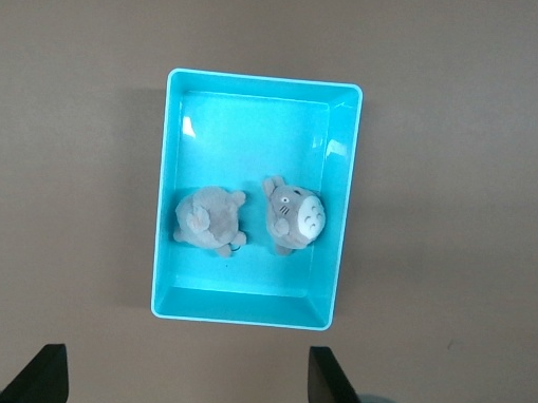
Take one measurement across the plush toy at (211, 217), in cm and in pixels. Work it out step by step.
Real size ≈ 8.7 cm
Endpoints: (208, 248), (214, 187)
Apparent size = √((214 − 208)² + (248 − 187)²) = 61 px
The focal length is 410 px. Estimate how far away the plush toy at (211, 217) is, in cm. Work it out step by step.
Depth = focal length × real size / apparent size = 410 × 8.7 / 61 = 58.5 cm
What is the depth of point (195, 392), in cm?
66.8
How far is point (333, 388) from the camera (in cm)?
12.0
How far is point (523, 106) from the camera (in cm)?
60.9
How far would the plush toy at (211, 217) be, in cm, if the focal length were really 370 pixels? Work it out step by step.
Depth = focal length × real size / apparent size = 370 × 8.7 / 61 = 52.8 cm
